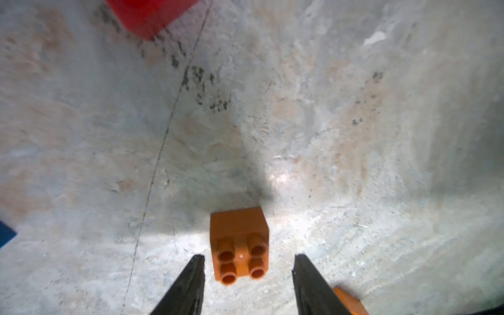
- will need to grip the small orange lego brick at (x=239, y=227), how wide is it
Report lengths in inches.
- The true width of the small orange lego brick at (x=239, y=227) is 1.2 inches.
- What's the distance from my viewpoint to the small orange lego brick at (x=239, y=227) in inches?
- The small orange lego brick at (x=239, y=227) lies at roughly 3.8 inches from the camera.
